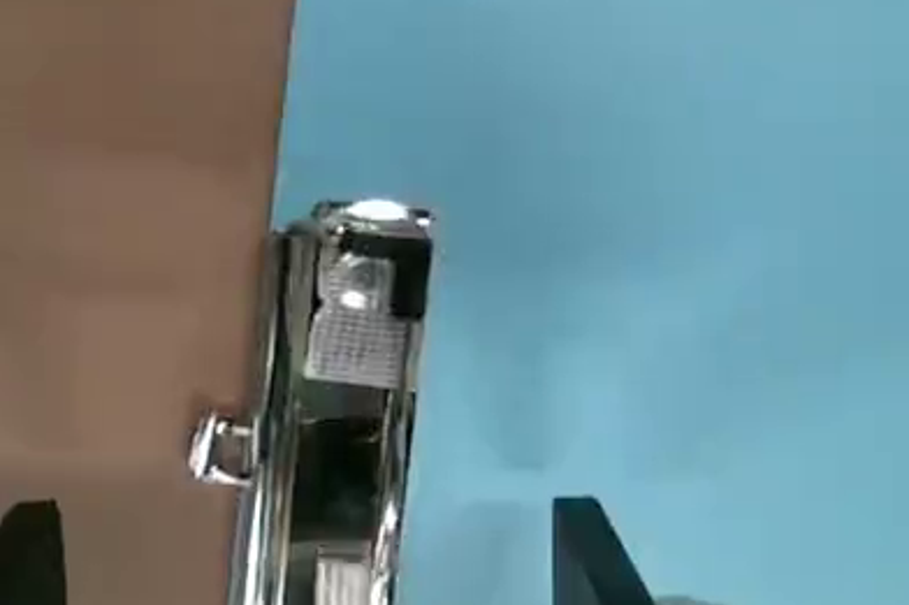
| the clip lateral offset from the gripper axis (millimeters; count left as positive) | -4 |
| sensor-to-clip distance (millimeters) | 155 |
